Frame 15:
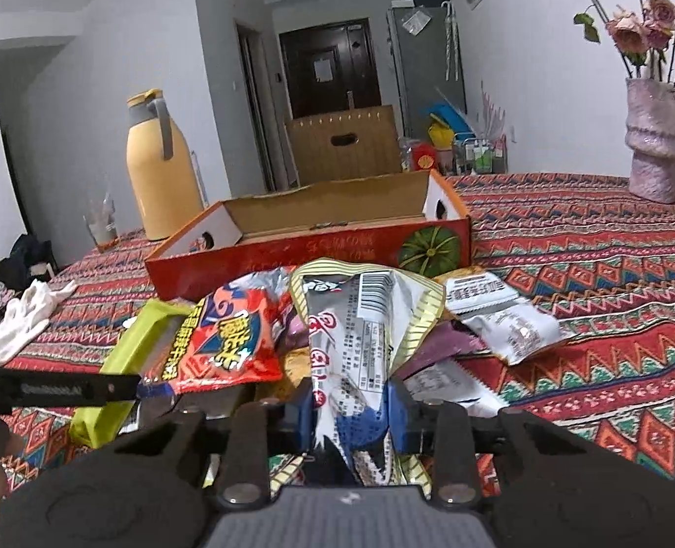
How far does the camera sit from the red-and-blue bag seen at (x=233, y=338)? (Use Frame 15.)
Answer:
9.0 inches.
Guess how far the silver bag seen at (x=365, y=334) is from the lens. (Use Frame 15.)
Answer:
5.6 inches.
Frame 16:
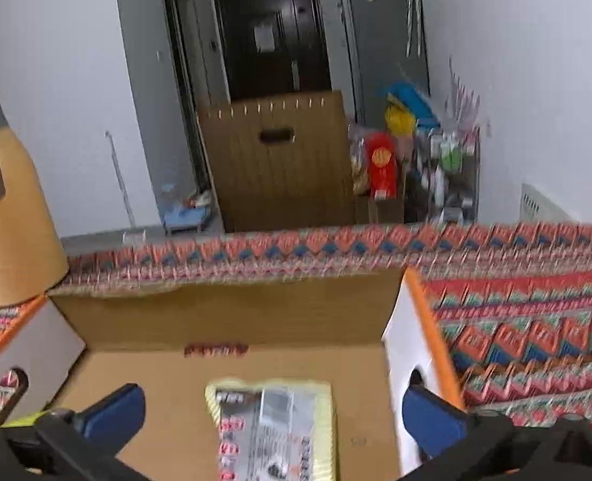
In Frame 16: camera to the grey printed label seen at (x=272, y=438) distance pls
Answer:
8.5 inches.
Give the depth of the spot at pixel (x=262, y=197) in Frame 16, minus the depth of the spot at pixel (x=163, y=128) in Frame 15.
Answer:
18.4 inches.
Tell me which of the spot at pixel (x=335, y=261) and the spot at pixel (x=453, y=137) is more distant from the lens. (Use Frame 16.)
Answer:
The spot at pixel (x=453, y=137).
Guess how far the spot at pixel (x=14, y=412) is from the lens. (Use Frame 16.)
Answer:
9.2 inches.
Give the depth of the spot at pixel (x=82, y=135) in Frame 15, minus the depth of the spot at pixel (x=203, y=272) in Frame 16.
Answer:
86.7 inches.
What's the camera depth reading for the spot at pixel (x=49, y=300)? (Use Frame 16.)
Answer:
12.6 inches.
